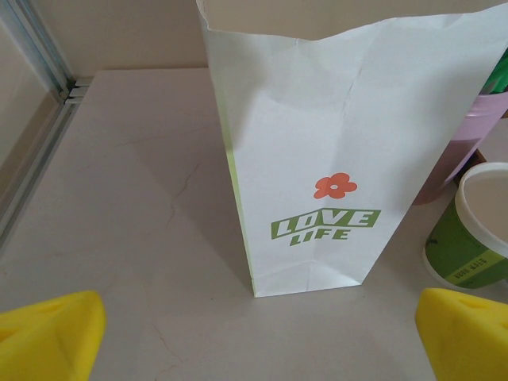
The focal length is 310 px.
- Assuming camera axes x forward, y right, z up, what's the position vector of the pink cup with respect to the gripper fingertips, in centimetres?
= (16.2, 19.1, 10.2)
